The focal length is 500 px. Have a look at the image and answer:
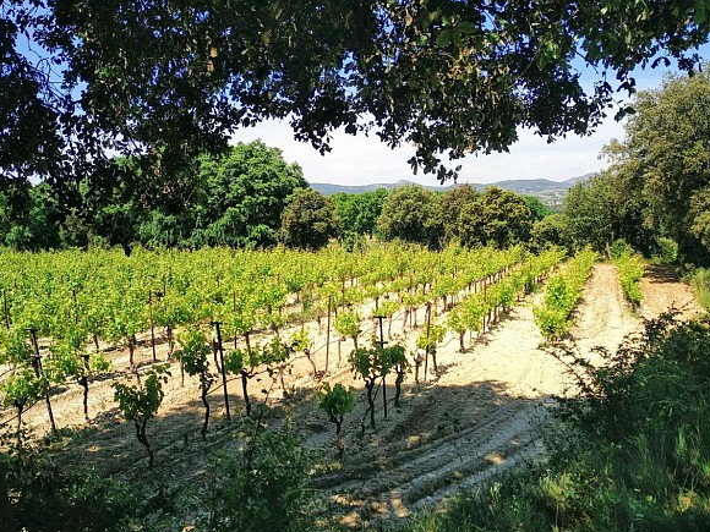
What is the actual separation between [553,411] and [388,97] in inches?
194

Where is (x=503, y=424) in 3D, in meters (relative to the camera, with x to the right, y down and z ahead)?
(2.35, 2.52, 7.87)

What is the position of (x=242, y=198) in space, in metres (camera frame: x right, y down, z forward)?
(-8.46, -5.09, 37.81)

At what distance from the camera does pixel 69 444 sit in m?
7.07

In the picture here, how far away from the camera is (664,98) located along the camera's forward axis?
20.5 meters

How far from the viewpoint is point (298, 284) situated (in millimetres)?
18009

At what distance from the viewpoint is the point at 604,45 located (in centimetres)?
298

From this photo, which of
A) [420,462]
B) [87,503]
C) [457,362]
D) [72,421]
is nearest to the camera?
[87,503]

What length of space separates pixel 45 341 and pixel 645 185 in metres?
22.5

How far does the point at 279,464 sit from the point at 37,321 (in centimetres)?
897

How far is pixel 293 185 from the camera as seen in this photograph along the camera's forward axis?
40895 millimetres

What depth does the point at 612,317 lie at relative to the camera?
17184 mm

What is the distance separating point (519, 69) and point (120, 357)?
11.1 meters

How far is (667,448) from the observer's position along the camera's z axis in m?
4.54

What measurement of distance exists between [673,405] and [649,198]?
18871 millimetres

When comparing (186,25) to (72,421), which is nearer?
(186,25)

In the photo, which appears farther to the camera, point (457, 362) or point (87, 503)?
point (457, 362)

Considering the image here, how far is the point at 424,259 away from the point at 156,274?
495 inches

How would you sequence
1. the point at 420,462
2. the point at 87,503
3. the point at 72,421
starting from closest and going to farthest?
1. the point at 87,503
2. the point at 420,462
3. the point at 72,421

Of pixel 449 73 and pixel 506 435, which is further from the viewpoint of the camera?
pixel 506 435

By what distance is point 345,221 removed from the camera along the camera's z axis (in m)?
64.0

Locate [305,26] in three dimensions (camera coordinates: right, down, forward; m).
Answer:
(-0.29, -1.41, 2.93)

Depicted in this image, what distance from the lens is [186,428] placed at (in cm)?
776
